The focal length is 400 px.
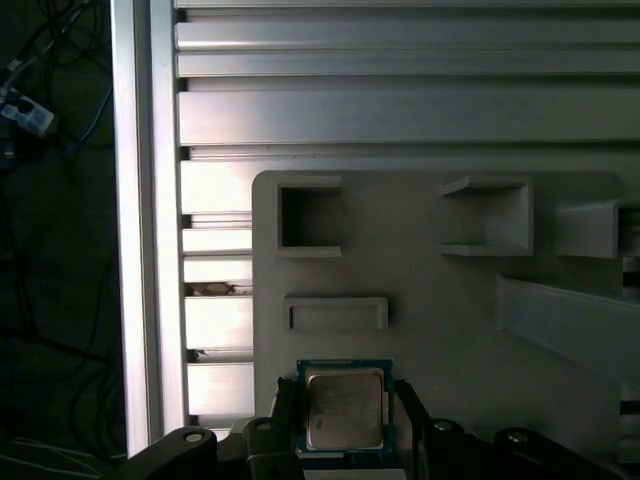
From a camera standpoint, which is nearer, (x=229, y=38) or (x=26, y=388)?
(x=229, y=38)

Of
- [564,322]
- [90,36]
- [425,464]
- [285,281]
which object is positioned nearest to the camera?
[425,464]

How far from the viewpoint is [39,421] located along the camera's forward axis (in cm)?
107.8

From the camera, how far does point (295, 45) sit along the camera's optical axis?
22.9 centimetres

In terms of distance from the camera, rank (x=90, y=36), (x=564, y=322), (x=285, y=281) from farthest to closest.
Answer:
1. (x=90, y=36)
2. (x=285, y=281)
3. (x=564, y=322)

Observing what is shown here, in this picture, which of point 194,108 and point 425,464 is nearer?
point 425,464

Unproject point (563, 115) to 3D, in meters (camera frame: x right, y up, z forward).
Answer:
(0.145, 0.078, 0.233)

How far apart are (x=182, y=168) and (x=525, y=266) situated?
208 mm

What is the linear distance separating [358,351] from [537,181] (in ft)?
0.471

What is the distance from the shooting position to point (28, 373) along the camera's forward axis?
106.7 cm

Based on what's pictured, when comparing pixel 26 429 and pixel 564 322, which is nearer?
pixel 564 322

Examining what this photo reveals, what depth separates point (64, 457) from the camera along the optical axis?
1.087m

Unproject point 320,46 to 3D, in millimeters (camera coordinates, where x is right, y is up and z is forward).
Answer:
(0, 116, 229)

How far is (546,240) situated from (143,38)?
26.2 centimetres

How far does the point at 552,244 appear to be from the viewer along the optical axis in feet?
0.755

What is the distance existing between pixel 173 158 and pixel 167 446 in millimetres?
172

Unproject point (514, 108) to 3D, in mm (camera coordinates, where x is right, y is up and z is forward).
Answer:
(115, 81, 233)

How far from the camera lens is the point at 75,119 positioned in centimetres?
104.3

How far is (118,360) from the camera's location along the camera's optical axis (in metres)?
1.068

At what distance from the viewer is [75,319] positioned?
1.060 metres

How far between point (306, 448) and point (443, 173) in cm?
16.1

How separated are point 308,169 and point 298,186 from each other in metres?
0.045

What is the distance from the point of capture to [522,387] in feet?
0.764
